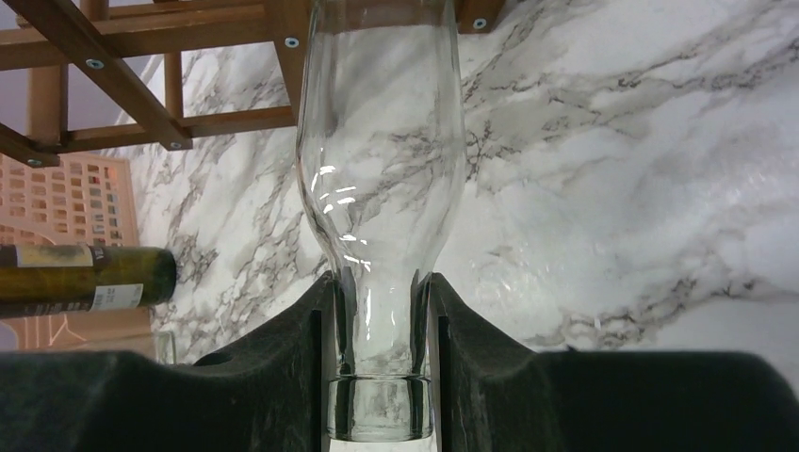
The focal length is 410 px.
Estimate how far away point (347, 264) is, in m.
0.12
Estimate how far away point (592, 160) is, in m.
0.20
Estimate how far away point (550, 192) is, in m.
0.21
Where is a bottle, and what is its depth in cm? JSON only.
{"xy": [81, 277], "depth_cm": 42.4}
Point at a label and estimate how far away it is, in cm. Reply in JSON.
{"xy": [115, 297], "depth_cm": 45.0}
